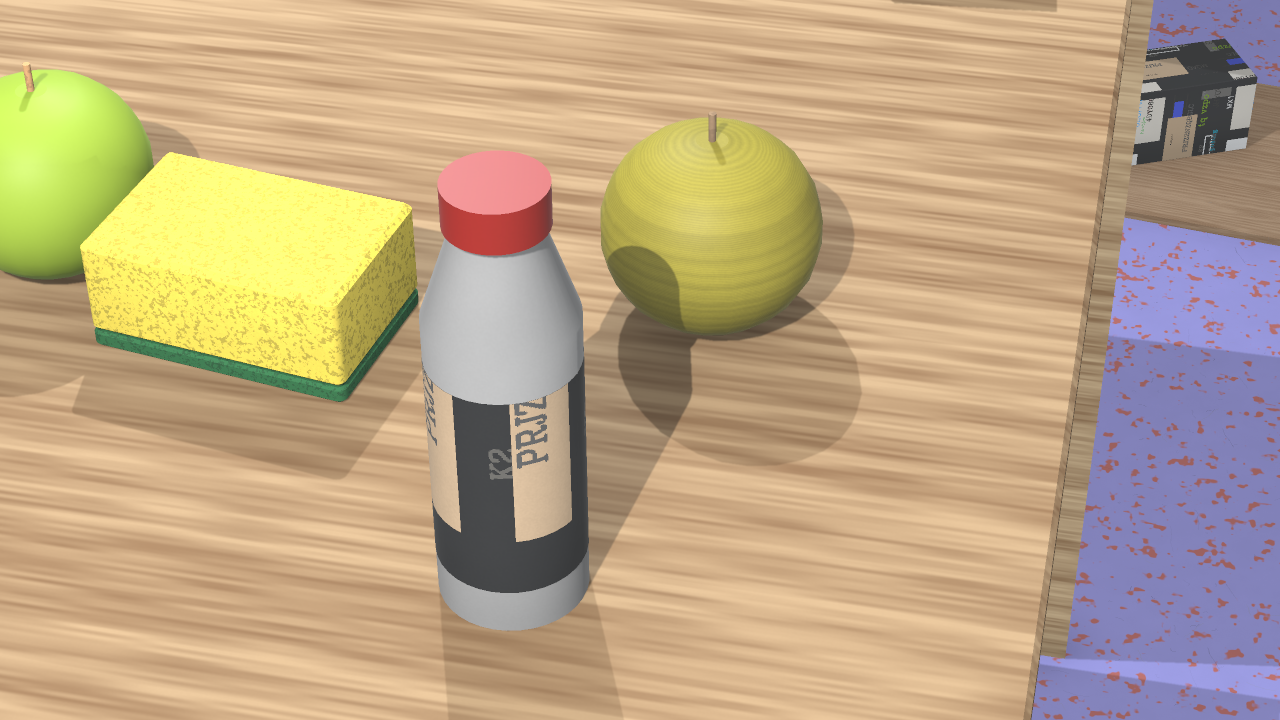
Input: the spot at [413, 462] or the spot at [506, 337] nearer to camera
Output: The spot at [506, 337]
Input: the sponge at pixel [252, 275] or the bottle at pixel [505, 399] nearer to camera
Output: The bottle
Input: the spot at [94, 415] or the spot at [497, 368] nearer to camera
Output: The spot at [497, 368]
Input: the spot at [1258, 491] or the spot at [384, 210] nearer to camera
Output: The spot at [384, 210]
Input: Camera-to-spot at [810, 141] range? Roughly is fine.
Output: 37 inches
